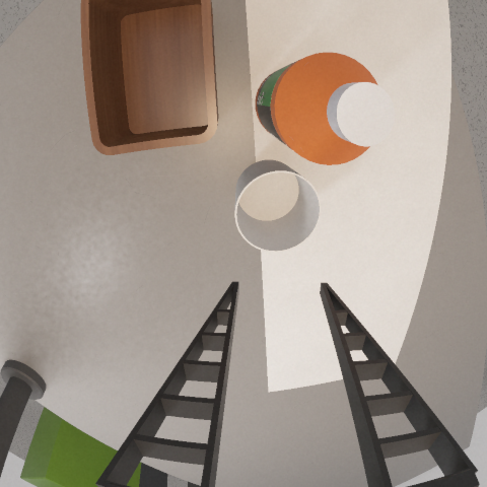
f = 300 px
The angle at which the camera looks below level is 62 deg.
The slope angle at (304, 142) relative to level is 54 deg.
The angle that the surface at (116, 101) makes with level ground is 90 deg.
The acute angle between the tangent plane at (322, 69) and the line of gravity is 36 deg.
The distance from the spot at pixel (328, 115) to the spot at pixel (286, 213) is 17.1 cm.
